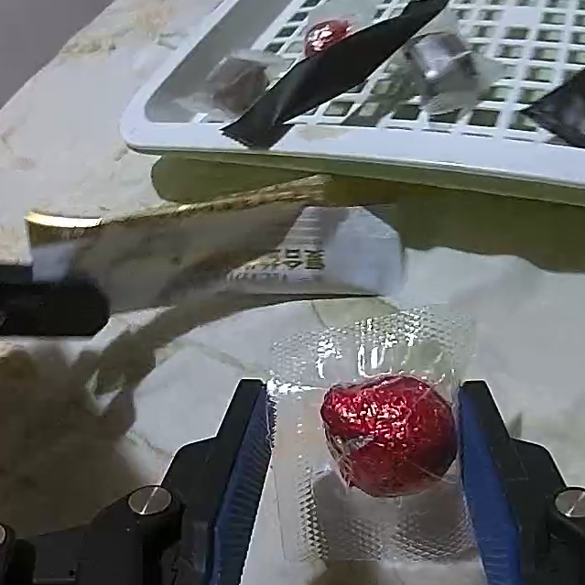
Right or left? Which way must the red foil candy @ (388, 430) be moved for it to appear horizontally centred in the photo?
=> left
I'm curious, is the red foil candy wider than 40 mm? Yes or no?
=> No.
